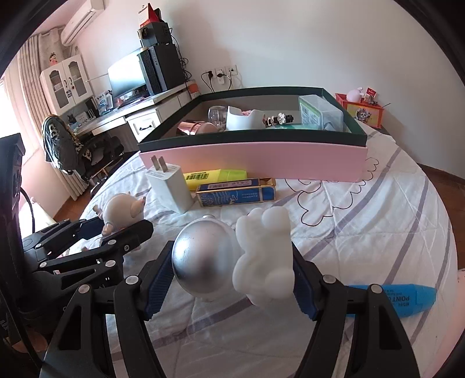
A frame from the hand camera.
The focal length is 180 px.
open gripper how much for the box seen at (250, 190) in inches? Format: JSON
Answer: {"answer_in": 0.9}
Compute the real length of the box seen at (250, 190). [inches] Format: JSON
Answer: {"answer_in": 3.1}
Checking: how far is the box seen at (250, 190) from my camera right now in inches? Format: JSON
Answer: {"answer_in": 6.8}
